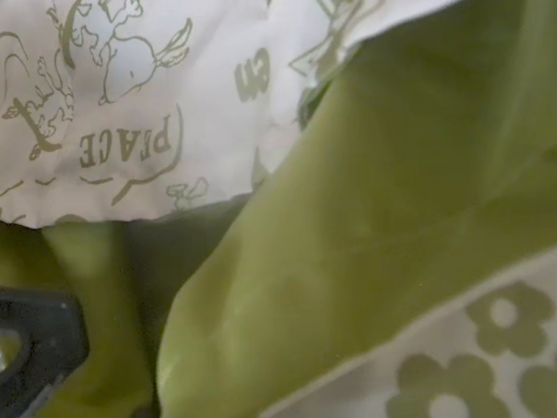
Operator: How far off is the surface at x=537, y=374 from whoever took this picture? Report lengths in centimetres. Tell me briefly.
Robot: 10.0 centimeters.
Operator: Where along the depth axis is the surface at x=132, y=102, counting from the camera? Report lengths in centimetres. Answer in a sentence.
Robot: It's about 16.3 centimeters away.
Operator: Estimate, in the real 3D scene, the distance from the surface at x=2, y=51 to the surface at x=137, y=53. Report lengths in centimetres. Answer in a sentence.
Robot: It comes to 5.9 centimeters.
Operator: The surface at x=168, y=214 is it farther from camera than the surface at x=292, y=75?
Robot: yep
